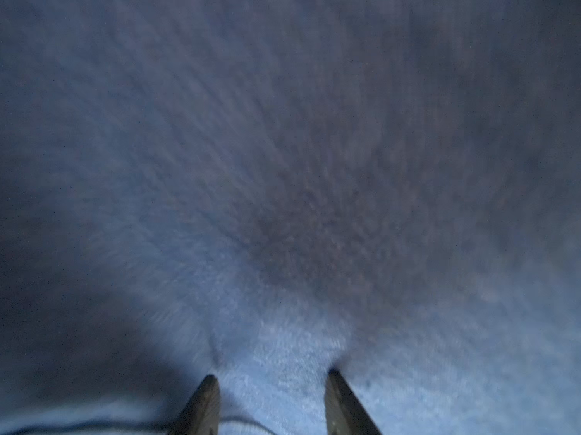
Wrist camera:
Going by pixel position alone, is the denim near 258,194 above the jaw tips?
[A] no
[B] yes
[B] yes
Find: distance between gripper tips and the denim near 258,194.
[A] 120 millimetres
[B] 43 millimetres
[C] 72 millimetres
[C] 72 millimetres
